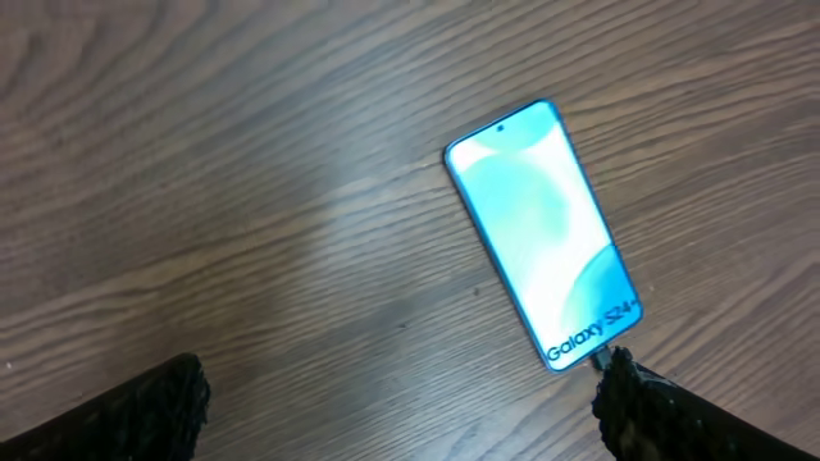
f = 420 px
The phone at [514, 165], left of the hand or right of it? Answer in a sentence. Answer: To line up with the phone at [514, 165], the gripper must shift right.
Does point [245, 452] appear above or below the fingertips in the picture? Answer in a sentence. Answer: Point [245, 452] appears below the fingertips in the picture.
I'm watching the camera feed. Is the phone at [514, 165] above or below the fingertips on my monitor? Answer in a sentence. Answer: The phone at [514, 165] appears above the fingertips in the shot.
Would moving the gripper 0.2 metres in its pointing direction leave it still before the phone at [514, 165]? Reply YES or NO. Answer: NO
